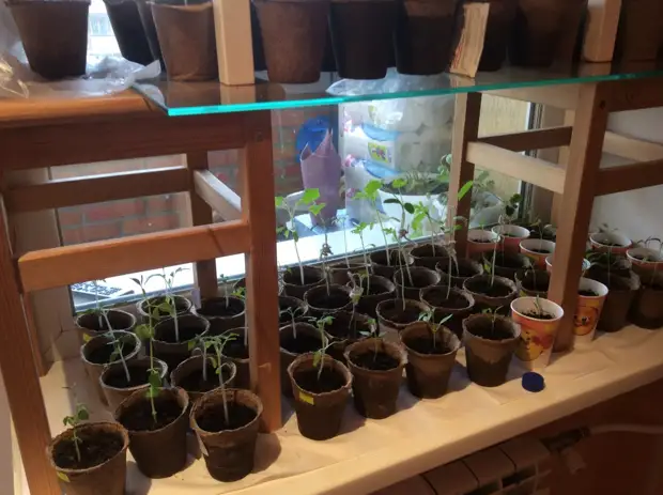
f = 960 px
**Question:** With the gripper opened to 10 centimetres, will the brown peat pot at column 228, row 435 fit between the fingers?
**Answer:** yes

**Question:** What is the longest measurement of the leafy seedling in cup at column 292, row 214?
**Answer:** It comes to about 12.5 centimetres.

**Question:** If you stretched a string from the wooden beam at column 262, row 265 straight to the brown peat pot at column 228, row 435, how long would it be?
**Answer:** Around 18.8 centimetres.

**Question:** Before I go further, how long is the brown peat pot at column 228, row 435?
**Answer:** It comes to about 10.1 centimetres.

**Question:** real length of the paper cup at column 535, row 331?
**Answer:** 9.2 centimetres end to end.

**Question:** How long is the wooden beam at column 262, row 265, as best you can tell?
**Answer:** Looks like 34.4 centimetres.

